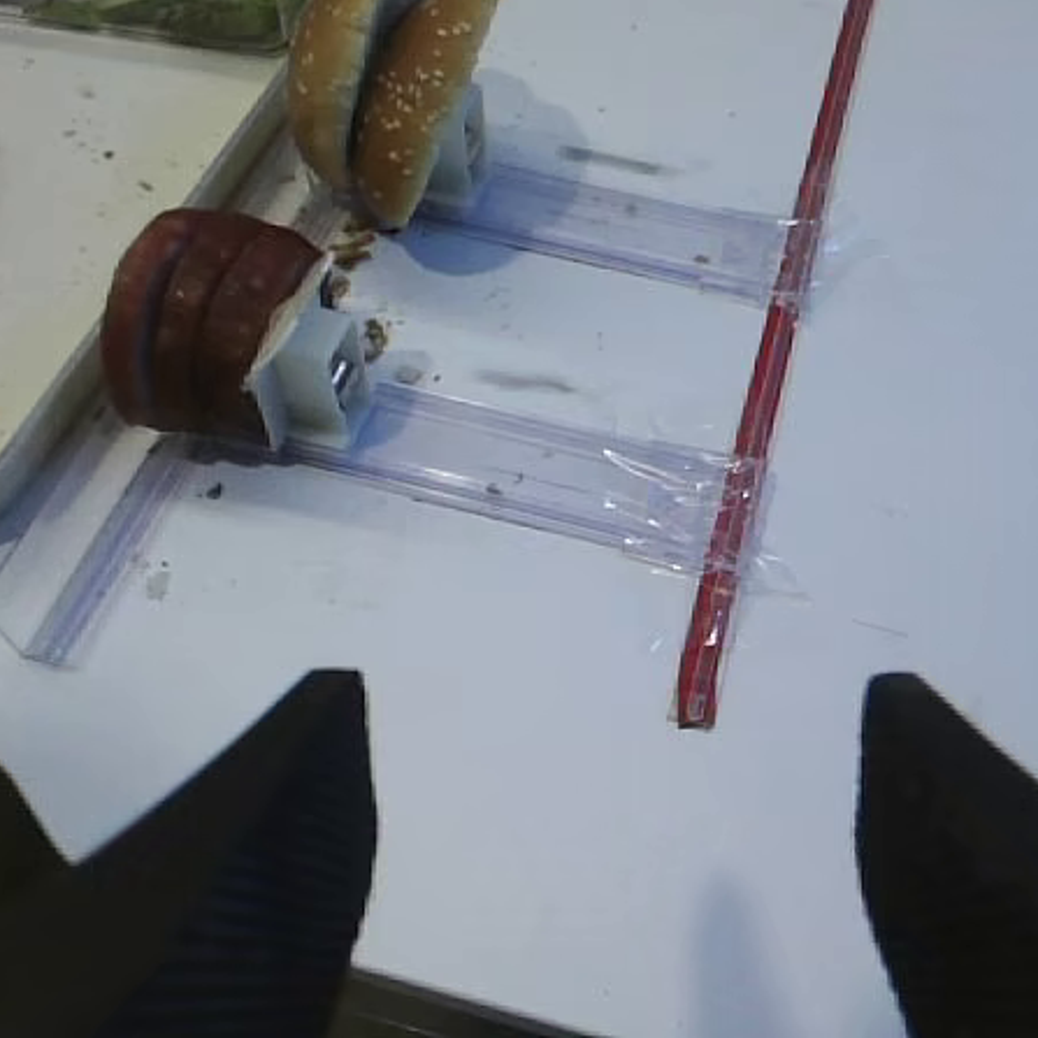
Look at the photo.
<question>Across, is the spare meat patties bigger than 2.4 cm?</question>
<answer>Yep.</answer>
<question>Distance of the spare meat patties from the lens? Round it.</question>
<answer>~30 cm.</answer>
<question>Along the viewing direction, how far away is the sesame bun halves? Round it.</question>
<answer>~33 cm.</answer>
